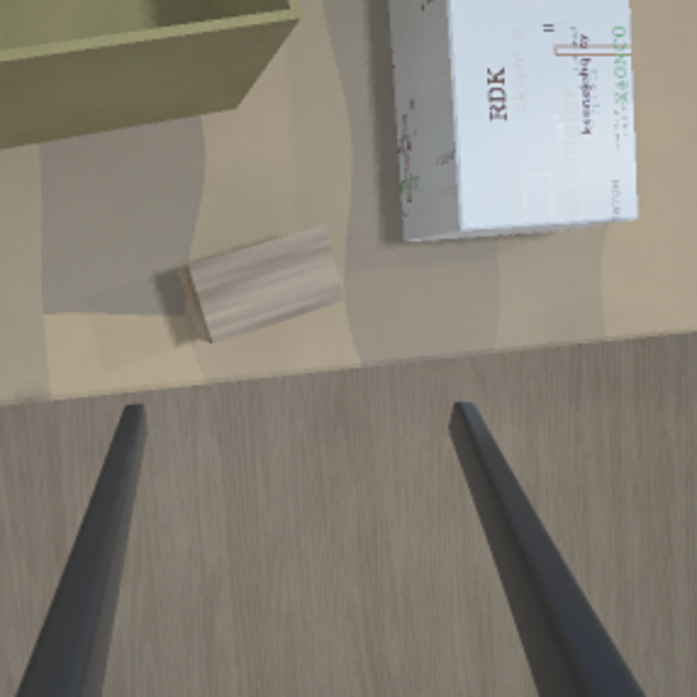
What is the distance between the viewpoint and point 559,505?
3.554 ft

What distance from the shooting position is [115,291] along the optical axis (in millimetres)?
208

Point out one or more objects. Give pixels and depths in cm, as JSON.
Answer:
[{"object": "block", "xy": [261, 286], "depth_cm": 19.7}, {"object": "box", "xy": [513, 79], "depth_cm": 20.9}]

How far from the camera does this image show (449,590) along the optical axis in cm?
102.5

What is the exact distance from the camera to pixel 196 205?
216 mm

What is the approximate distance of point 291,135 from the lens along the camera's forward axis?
0.226 metres

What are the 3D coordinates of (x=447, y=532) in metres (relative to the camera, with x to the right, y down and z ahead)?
(0.137, 0.269, 1.017)

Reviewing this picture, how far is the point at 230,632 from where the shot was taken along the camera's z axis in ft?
2.977

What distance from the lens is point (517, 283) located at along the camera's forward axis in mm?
261

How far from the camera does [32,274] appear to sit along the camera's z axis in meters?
0.199
